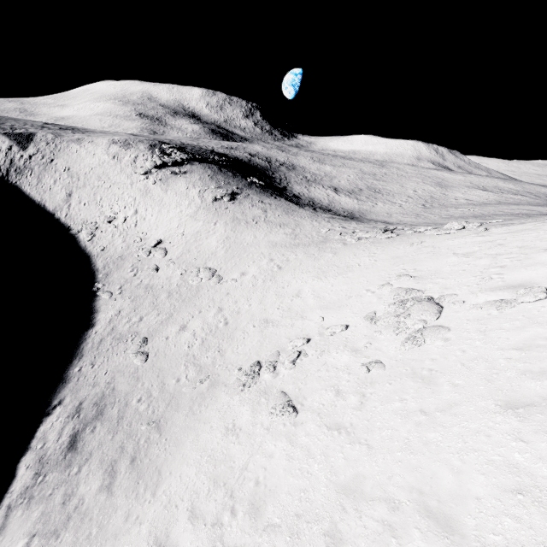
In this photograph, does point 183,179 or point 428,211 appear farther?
point 428,211

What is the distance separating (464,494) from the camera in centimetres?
614

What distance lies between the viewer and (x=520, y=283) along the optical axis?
1138cm

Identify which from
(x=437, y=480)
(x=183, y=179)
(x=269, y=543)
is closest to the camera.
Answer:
(x=437, y=480)

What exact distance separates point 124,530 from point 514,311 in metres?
15.8

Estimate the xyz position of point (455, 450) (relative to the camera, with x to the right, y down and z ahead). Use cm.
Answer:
(469, 456, 704)

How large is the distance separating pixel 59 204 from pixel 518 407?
166 ft

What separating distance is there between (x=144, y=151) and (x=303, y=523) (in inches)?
2140

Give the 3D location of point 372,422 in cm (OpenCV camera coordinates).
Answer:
(333, 504, 923)

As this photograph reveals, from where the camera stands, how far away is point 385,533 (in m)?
6.31

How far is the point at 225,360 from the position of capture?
56.3 feet

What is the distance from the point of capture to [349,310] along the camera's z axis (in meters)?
16.4

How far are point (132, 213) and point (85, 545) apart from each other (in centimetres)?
3805

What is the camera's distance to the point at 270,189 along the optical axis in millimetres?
51812

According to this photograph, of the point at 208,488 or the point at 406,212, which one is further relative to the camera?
the point at 406,212

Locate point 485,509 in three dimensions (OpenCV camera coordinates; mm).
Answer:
(4426, 4945, 5723)

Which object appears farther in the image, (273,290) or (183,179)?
(183,179)

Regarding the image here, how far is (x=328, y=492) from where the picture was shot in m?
7.82

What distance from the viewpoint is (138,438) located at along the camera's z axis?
13328 millimetres

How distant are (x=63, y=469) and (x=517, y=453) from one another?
1706 centimetres

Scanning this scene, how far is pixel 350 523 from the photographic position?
689 centimetres

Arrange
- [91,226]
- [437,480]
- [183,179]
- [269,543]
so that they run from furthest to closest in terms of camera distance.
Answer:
[183,179]
[91,226]
[269,543]
[437,480]

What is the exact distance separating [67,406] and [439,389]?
64.0ft
